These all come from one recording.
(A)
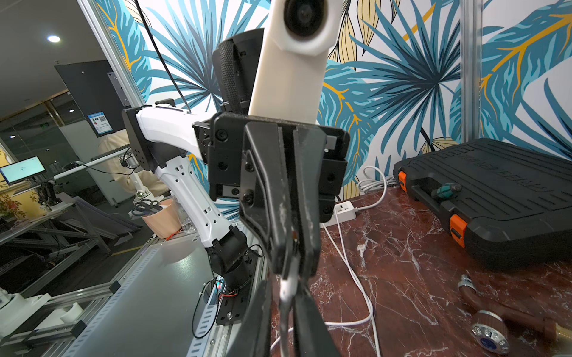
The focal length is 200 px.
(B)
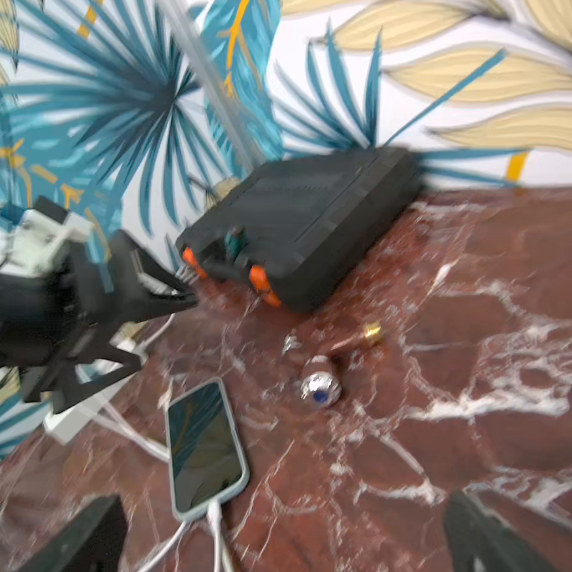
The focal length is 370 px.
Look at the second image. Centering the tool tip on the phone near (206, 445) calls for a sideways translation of 8.4 centimetres left.
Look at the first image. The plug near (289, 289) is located 2.4 centimetres from the end effector's fingertips.
